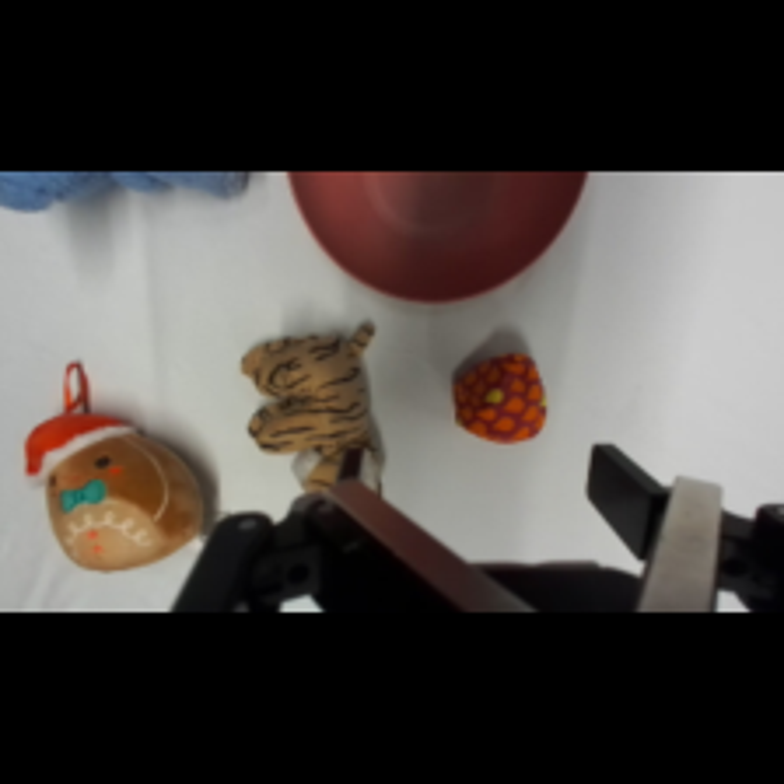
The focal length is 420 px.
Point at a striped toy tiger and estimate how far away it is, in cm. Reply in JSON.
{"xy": [320, 386], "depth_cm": 27.6}
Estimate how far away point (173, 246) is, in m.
0.307
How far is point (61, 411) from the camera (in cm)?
33.9
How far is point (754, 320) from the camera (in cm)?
31.7
